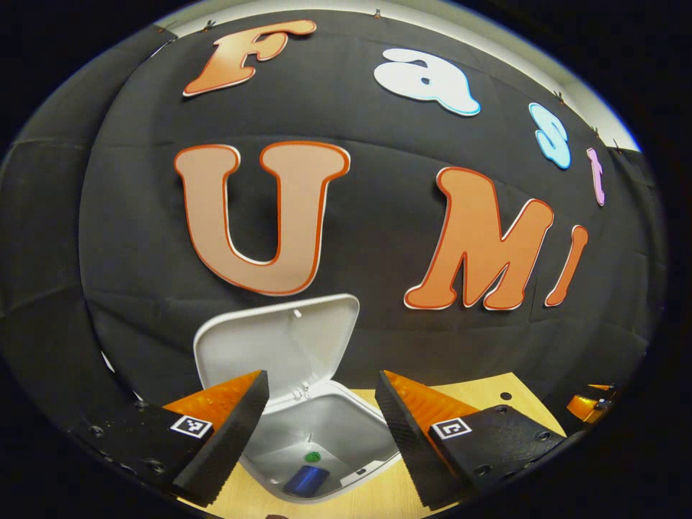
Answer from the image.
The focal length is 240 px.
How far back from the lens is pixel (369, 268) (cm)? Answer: 39.7cm
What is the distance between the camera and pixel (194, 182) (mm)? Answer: 312mm
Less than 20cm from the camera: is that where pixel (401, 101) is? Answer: no
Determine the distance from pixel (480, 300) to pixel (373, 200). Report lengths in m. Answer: 0.344m
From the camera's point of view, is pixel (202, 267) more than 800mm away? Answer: no
